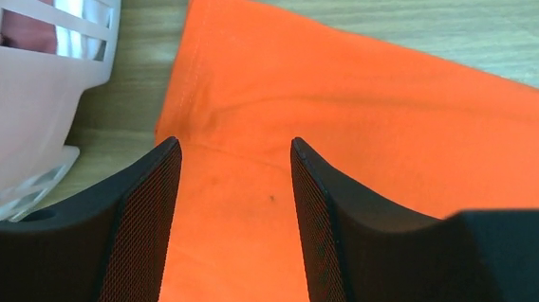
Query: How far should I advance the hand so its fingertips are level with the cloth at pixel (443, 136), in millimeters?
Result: 50 millimeters
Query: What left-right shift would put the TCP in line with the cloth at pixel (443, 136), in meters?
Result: right by 0.130 meters
